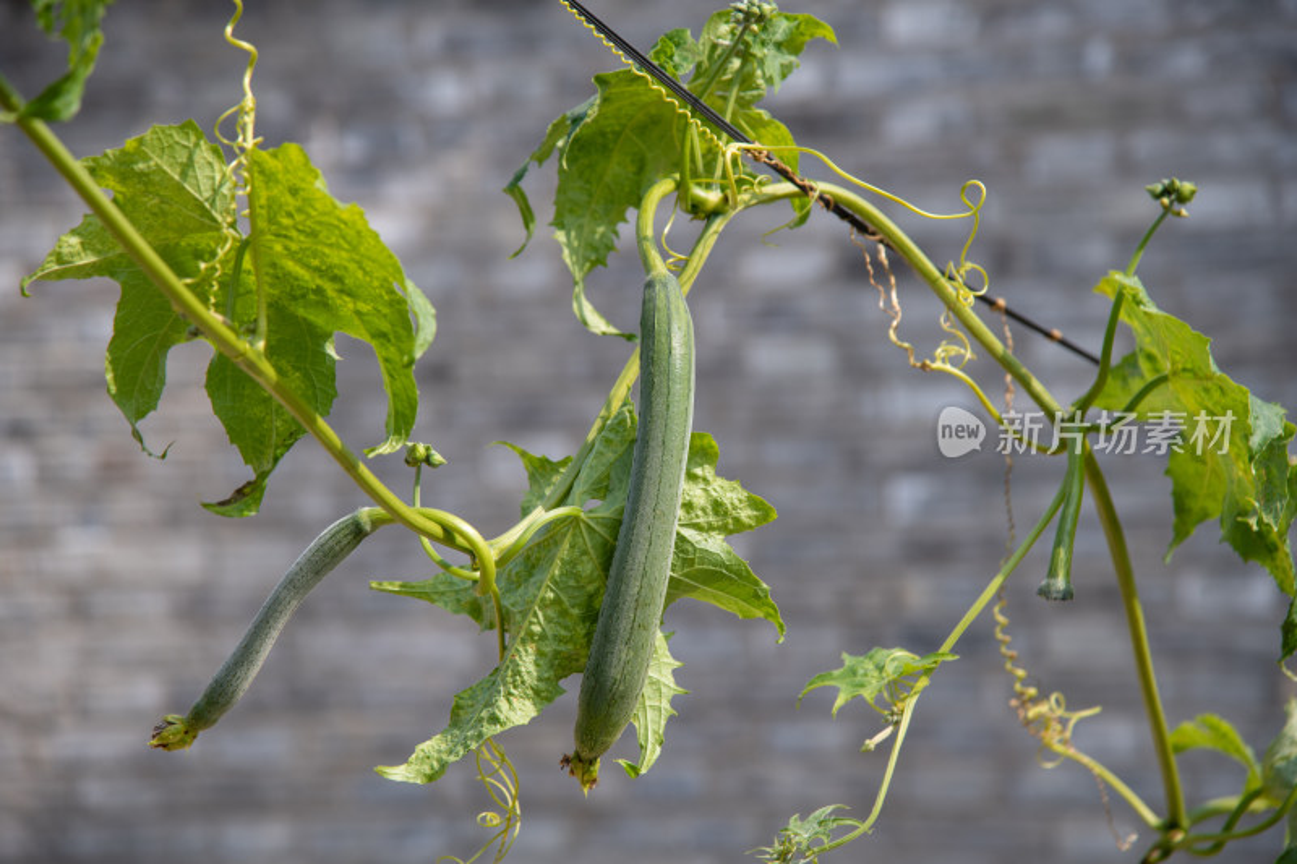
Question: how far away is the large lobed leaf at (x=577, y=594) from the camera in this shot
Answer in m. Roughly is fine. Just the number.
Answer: 0.82

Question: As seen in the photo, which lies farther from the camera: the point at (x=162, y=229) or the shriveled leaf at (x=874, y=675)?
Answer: shriveled leaf at (x=874, y=675)

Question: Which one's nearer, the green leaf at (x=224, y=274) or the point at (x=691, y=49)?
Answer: green leaf at (x=224, y=274)

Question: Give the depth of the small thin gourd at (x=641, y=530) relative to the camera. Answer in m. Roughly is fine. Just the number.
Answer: 0.76

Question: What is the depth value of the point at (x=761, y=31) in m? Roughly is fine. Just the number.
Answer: 0.95

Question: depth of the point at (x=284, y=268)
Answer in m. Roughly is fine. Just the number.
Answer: 0.79

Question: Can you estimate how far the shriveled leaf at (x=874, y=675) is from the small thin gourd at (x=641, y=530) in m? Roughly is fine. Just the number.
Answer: 0.22

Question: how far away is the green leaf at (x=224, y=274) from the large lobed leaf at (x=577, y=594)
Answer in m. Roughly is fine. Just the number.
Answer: 0.23

